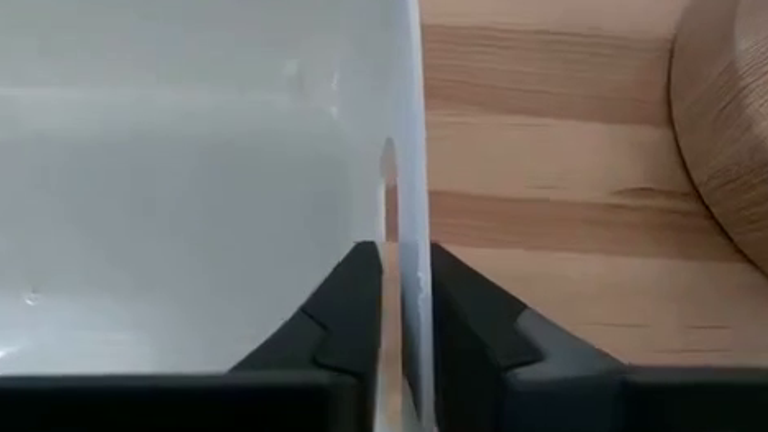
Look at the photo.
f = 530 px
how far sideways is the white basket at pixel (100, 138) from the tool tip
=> Left 9 centimeters
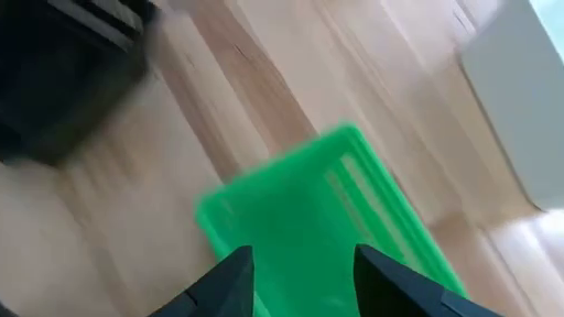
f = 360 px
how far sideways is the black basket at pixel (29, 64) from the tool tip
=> Left 18 centimeters
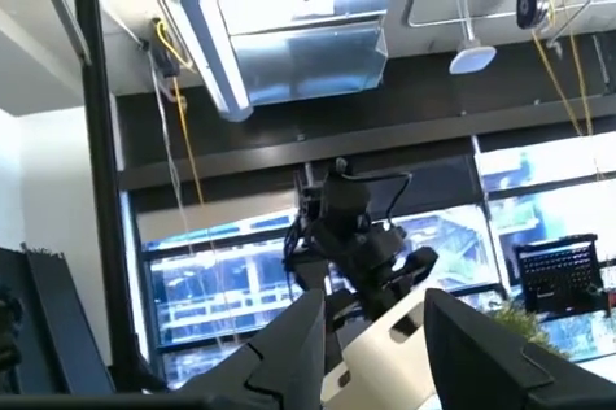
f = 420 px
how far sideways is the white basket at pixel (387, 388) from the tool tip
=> Right 4 centimeters
